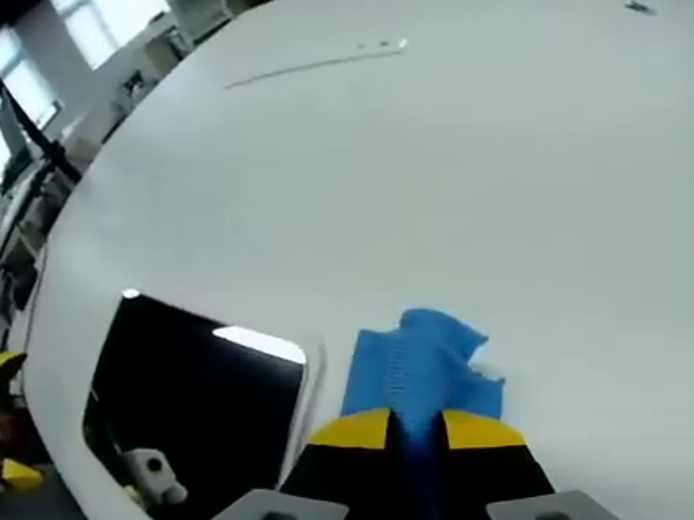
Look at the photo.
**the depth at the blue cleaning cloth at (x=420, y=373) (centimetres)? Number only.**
10.6

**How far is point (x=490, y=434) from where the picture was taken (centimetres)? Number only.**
8.2

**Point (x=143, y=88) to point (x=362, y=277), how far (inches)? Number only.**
204.2

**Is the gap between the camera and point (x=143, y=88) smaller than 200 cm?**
No

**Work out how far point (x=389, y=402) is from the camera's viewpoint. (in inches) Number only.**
4.1

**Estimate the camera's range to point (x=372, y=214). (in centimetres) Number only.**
22.8

